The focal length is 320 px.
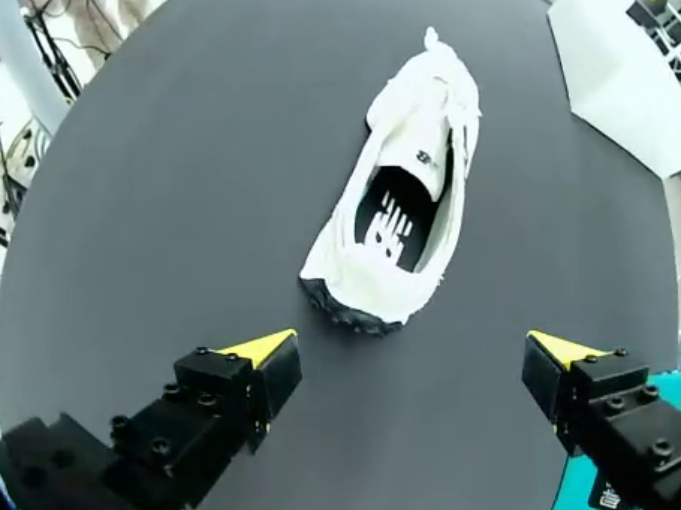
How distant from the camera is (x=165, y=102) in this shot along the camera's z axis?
27.3 cm

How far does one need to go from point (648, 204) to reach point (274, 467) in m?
0.66

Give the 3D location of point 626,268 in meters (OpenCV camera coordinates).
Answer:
(0.392, 0.032, 0.305)

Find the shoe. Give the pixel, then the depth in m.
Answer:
(400, 198), 0.238 m

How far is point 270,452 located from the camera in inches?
8.47

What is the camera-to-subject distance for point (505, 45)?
1.234ft

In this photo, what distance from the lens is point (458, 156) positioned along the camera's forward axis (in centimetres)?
20.1

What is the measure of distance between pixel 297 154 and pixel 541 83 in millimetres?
403

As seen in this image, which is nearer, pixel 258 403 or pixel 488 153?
pixel 258 403

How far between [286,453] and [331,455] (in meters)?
0.04

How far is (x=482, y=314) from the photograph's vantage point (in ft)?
0.87

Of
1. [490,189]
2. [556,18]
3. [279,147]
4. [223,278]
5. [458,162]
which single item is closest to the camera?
[458,162]

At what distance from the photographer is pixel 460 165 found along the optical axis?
201mm

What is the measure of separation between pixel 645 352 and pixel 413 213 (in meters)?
0.42

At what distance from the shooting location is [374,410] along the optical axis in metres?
0.23

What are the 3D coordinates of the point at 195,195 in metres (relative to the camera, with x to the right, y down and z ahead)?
(-0.132, -0.049, 0.257)

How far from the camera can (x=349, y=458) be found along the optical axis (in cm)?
22.1
